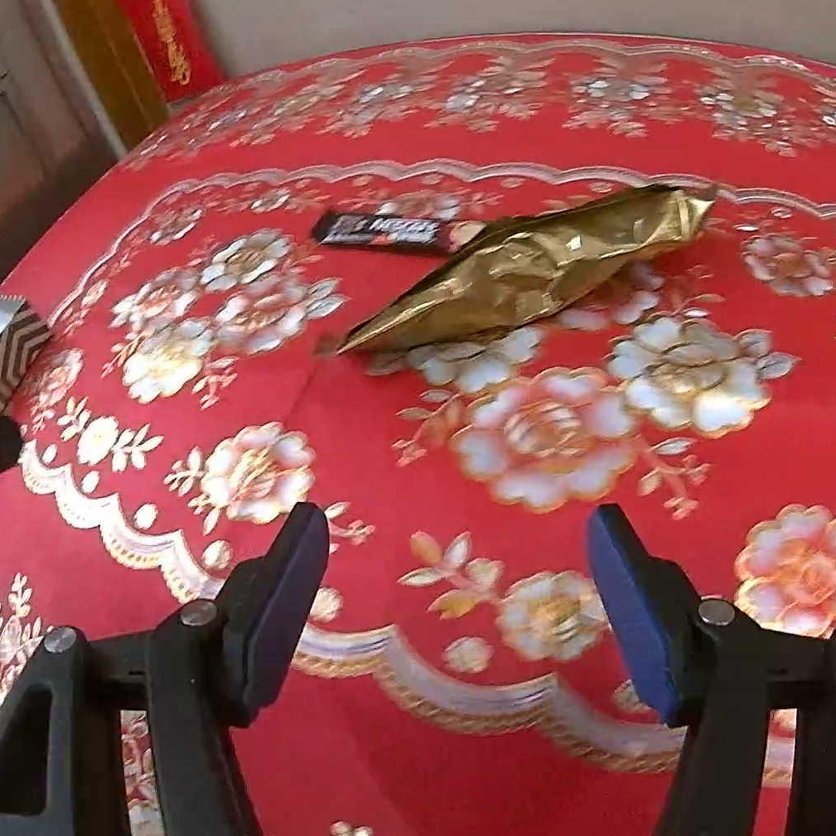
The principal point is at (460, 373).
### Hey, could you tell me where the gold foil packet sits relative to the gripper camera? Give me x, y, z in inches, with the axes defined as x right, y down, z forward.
(1.0, -1.6, 7.8)

